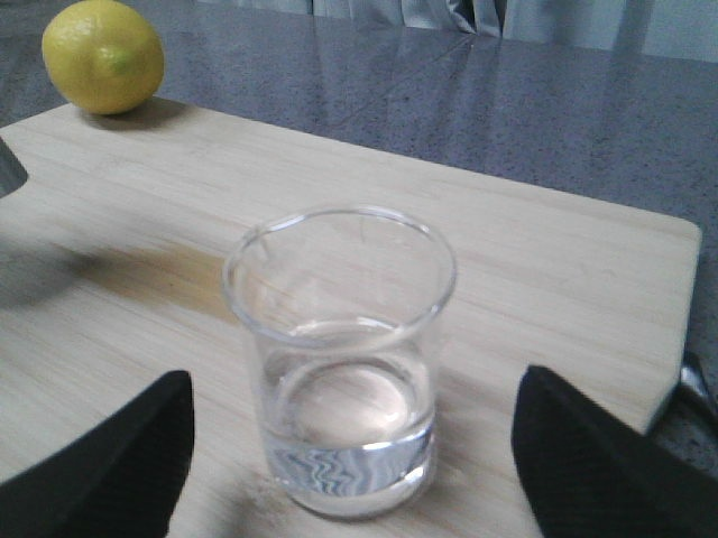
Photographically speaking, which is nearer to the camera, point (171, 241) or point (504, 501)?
point (504, 501)

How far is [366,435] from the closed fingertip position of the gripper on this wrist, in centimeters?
2.2

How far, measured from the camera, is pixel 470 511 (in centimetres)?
13.2

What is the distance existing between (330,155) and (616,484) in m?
0.246

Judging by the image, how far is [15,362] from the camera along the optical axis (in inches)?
7.00

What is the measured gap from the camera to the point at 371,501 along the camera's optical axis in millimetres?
132

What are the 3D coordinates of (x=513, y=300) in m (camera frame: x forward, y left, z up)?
(0.196, -0.054, -0.016)

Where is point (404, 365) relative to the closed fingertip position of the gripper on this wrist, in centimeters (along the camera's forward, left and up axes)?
(2.7, -1.0, 0.3)

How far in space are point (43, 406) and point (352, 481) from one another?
0.317ft

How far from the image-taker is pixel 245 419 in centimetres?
15.6

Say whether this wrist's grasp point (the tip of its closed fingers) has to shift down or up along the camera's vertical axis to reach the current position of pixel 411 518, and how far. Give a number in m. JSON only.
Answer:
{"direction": "down", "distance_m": 0.030}

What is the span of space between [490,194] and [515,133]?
12.3cm

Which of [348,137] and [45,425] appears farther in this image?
[348,137]

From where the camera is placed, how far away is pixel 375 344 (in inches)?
4.43

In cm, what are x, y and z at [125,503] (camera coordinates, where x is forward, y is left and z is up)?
(8.2, 3.5, -3.7)

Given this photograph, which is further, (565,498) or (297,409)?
(297,409)

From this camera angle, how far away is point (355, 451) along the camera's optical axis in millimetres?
132

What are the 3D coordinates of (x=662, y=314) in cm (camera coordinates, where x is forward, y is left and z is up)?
(18.8, -10.2, -2.0)

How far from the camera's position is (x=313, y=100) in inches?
16.61

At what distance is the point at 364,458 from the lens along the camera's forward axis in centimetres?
13.3

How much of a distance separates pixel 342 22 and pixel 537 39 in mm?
215

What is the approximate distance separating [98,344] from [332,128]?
0.237 metres

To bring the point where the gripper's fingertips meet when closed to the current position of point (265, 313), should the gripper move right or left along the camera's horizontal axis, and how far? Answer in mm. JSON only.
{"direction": "left", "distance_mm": 25}

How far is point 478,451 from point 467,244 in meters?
0.099

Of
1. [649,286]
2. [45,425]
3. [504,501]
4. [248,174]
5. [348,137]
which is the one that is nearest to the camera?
[504,501]

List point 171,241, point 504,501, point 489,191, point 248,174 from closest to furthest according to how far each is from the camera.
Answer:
1. point 504,501
2. point 171,241
3. point 489,191
4. point 248,174

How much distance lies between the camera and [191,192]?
270mm
